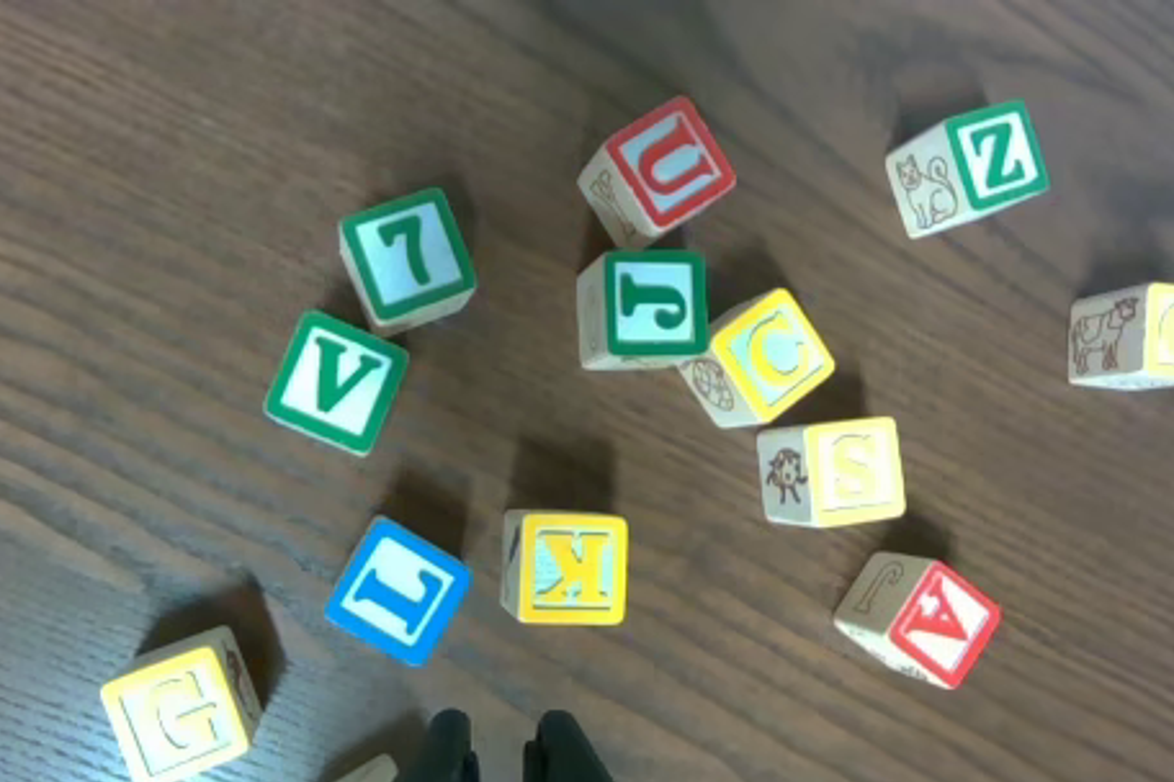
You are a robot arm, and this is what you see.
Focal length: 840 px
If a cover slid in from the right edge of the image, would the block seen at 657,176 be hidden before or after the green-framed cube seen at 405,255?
Before.
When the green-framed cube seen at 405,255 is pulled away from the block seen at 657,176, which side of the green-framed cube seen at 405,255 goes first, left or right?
Left.
